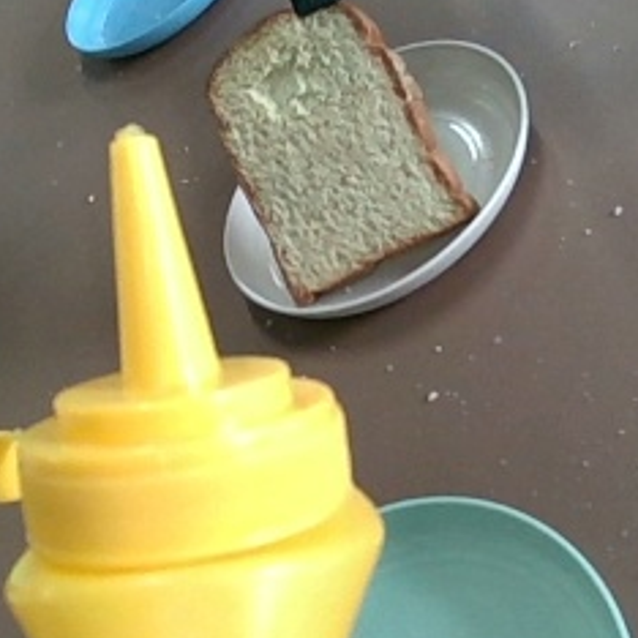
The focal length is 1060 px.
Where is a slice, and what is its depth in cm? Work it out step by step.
Pixel: (347, 173)
Edge pixels: (270, 16), (387, 257)
Span in the image = √((387 − 270)² + (257 − 16)²) = 268 px
Real span ≈ 14.4 cm
Depth = focal length × real span ÷ span in the image = 1060 × 14.4 ÷ 268 = 57.0 cm
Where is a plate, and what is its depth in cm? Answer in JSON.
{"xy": [473, 91], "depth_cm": 61.1}
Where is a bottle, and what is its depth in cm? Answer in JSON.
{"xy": [189, 582], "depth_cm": 11.1}
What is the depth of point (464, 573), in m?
0.456
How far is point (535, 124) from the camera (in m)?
0.590
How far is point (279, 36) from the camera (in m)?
0.568
